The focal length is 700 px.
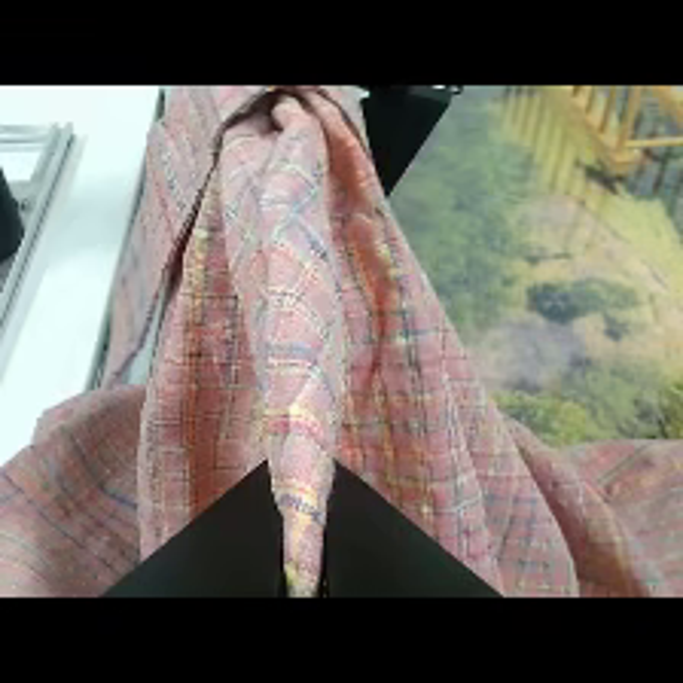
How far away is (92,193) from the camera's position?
67.7 cm

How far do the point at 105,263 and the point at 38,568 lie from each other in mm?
313

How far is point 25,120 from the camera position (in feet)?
2.55

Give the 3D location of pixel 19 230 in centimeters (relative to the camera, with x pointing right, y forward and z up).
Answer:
(-24.0, 60.7, 13.0)

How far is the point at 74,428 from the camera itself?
1.356 ft

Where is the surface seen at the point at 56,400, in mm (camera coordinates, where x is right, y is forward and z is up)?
(-172, 500, -15)

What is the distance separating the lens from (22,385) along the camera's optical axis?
20.14 inches

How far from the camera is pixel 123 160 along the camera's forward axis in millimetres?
719

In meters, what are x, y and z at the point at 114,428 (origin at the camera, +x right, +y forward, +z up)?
(-0.111, 0.427, -0.030)

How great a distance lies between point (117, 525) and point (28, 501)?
5.0cm

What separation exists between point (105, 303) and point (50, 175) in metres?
0.20

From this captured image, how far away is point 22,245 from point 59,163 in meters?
0.14

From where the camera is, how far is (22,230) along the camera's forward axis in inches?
24.19

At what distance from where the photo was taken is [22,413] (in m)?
0.49

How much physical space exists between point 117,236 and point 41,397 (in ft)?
0.63

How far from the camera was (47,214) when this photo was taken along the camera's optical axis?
25.56 inches

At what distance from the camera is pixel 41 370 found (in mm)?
521
